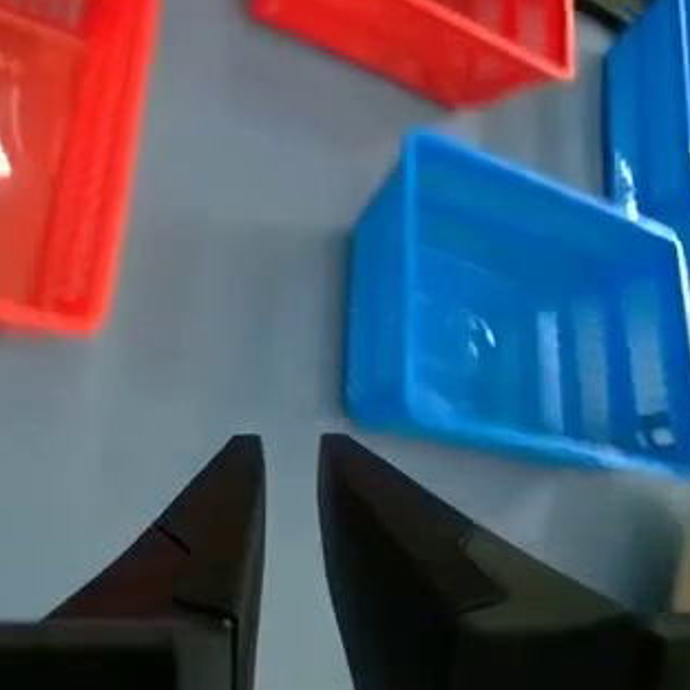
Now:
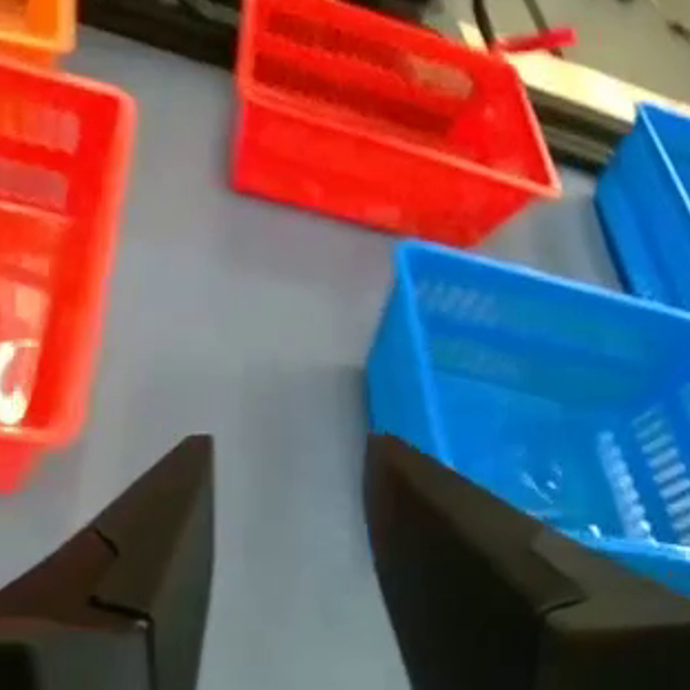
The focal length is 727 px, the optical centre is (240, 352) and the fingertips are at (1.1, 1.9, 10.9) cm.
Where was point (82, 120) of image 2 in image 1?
out of view
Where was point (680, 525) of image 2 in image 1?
[586, 406]
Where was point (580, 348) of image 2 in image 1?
[547, 239]
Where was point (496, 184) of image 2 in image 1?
[516, 61]
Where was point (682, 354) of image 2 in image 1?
[633, 260]
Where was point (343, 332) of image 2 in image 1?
[339, 193]
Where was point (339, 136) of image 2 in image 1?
out of view
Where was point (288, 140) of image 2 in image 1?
out of view
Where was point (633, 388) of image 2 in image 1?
[582, 279]
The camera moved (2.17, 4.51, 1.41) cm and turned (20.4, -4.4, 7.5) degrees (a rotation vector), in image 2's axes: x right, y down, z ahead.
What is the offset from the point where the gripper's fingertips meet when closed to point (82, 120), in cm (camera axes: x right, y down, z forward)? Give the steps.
Match in image 1: out of view, so can't triangulate
Estimated depth: about 26.1 cm
Right of the camera = (x - centre x) * depth / focal length = (82 - 240) * 26.1 / 727 = -5.7 cm
Down from the camera = (y - centre y) * depth / focal length = (120 - 352) * 26.1 / 727 = -8.3 cm
From the fingertips = (right, down, depth) - fingertips = (-5.7, -8.3, 26.1) - (1.1, 1.9, 10.9) = (-6.8, -10.2, 15.2) cm
Between the fingers? no
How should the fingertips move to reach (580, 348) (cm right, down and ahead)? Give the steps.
Match in image 1: (547, 239)
Lens distortion: small
Without the rotation = (547, 239) rotated by (-20.4, 4.4, -7.5) degrees = (614, 456)
Parallax in y = 456 - 348 = 108 px
Pixels from centre = 456 - 352 = 104 px
Depth = (focal length * move down - pixels from centre * move ahead) / parallax = (727 * 4.51 - 104 * 1.41) / 108 = (3278.77 - 146.64) / 108 = 3132.13 / 108 = 29.0 cm
Right of the camera = (x - centre x) * depth / focal length = (580 - 240) * 29.0 / 727 = 13.6 cm
Down from the camera = (y - centre y) * depth / focal length = (348 - 352) * 29.0 / 727 = -0.2 cm
From the fingertips = (right, down, depth) - fingertips = (13.6, -0.2, 29.0) - (1.1, 1.9, 10.9) = (12.5, -2.1, 18.1) cm
Between the fingers? no
